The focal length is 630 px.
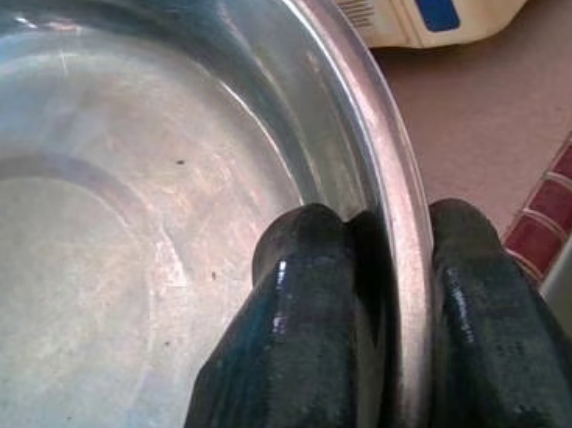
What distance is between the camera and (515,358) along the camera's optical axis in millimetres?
60

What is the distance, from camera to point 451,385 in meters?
0.06

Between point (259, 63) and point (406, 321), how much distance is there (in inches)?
2.45

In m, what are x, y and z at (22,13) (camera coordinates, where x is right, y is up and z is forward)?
(-0.059, 0.045, 0.143)

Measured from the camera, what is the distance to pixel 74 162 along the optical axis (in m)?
0.14

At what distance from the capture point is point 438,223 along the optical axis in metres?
0.08

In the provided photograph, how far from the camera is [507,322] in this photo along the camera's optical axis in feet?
0.21

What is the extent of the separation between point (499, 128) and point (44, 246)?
0.20 metres

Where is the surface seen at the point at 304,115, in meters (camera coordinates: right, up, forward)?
(0.003, 0.018, 0.111)

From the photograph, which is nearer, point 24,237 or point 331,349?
point 331,349

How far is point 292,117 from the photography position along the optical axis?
4.56 inches

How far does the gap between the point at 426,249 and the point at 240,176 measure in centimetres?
5.7

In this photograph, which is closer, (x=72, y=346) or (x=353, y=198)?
(x=353, y=198)

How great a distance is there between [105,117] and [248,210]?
4.2 centimetres

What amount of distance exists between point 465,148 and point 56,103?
175 mm

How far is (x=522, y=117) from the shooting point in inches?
10.17

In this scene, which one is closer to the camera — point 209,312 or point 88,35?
point 209,312

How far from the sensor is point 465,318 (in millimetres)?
64

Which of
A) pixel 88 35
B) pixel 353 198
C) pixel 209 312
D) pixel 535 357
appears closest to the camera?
pixel 535 357

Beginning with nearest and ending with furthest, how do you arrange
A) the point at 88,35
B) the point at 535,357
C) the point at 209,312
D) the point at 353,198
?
1. the point at 535,357
2. the point at 353,198
3. the point at 209,312
4. the point at 88,35

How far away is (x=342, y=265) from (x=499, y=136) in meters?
0.21

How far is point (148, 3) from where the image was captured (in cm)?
13.0

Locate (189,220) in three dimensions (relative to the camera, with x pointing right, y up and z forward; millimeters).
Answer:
(-20, -1, 128)
